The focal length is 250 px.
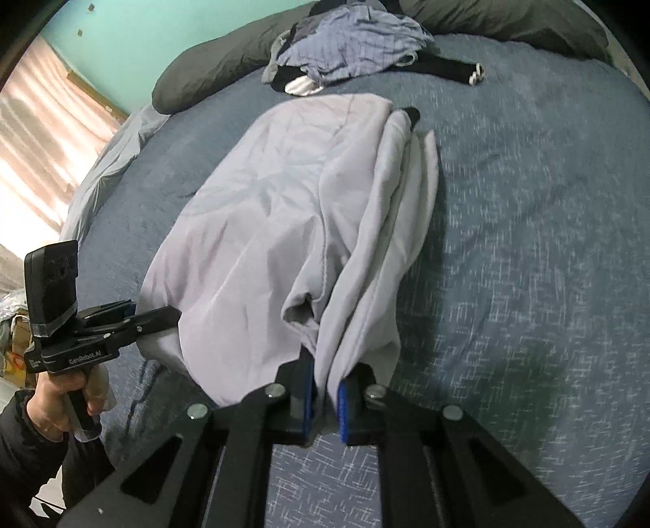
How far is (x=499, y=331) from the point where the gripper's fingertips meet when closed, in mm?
132

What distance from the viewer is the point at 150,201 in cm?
48.4

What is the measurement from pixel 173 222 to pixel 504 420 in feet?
1.691

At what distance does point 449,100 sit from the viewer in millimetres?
263

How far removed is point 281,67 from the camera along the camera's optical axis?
1.465 ft

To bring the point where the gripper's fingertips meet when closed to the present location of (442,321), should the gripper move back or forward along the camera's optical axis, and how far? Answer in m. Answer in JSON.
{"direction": "forward", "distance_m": 0.046}

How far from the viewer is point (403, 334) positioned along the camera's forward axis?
0.185 m

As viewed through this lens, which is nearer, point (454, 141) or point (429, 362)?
point (429, 362)

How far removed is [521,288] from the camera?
0.155 metres

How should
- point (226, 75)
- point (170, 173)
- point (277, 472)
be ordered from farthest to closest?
point (226, 75), point (170, 173), point (277, 472)

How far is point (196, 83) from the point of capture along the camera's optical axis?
2.170 ft

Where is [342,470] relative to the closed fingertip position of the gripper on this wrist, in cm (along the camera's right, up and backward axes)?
(1.2, -10.9, -2.4)

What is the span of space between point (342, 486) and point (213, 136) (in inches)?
26.32

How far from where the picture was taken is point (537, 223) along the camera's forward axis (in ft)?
0.536

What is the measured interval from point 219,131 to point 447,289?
23.06 inches

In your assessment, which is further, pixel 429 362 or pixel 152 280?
pixel 152 280

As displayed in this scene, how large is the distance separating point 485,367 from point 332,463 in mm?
136

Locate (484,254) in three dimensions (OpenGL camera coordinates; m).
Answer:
(0.133, 0.022, -0.178)

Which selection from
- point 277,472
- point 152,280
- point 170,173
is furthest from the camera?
point 170,173

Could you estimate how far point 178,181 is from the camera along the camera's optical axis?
454mm

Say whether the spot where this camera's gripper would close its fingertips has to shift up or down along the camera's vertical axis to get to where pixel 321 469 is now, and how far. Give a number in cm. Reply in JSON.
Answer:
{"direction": "down", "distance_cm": 11.3}

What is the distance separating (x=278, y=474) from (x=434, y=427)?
0.579ft

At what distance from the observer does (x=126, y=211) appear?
1.840 feet

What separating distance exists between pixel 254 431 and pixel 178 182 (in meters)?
0.558

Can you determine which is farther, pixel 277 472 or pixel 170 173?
pixel 170 173

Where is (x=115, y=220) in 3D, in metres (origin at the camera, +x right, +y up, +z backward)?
(-0.687, 0.198, -0.593)

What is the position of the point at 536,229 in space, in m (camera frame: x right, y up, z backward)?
(0.191, 0.047, -0.163)
